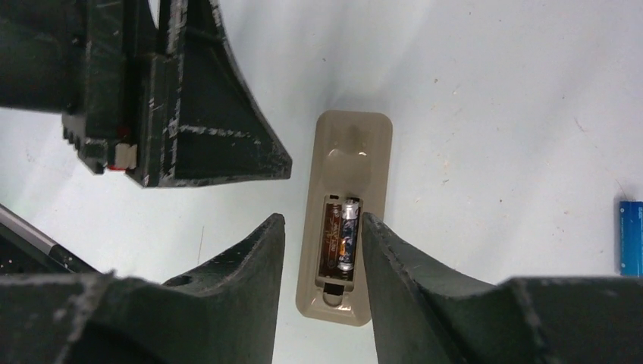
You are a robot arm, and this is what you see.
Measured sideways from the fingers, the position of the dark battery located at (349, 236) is 1.6 cm right.
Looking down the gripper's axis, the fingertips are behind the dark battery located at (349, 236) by 1.9 cm.
